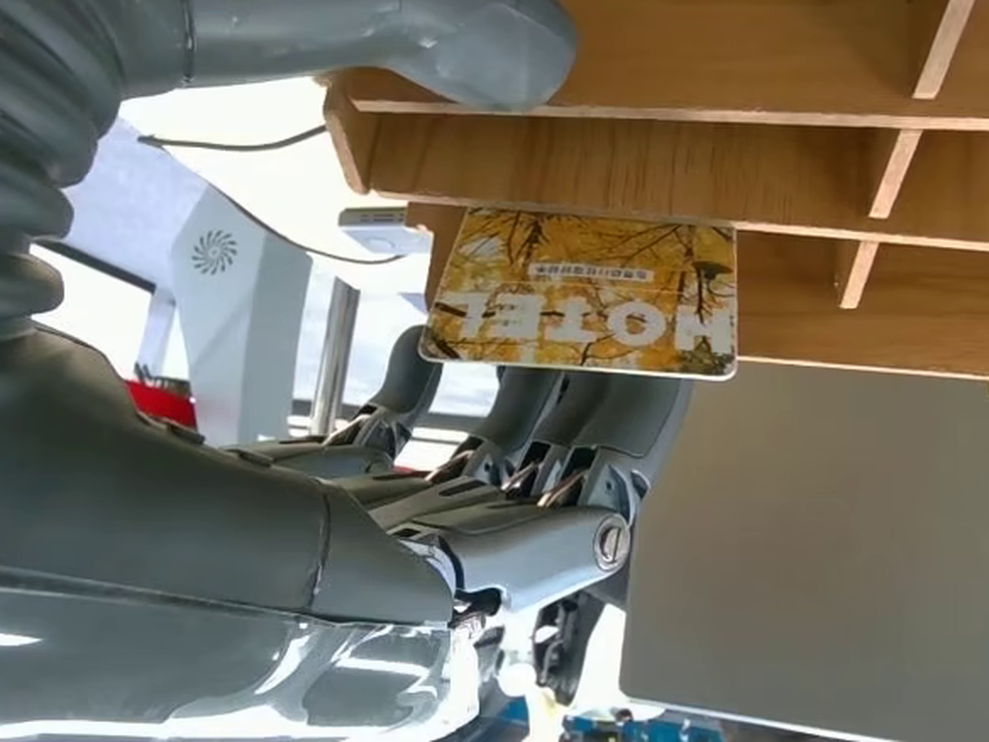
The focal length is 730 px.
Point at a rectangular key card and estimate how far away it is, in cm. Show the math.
Position in the image: (586, 293)
Edge pixels: (441, 282), (737, 303)
Apparent size = √((737 − 441)² + (303 − 282)²) = 297 px
Real size ≈ 5.7 cm
Depth = focal length × real size / apparent size = 730 × 5.7 / 297 = 14.0 cm
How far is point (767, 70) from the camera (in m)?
0.131
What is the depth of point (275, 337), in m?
1.355
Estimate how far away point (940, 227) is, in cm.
14.5
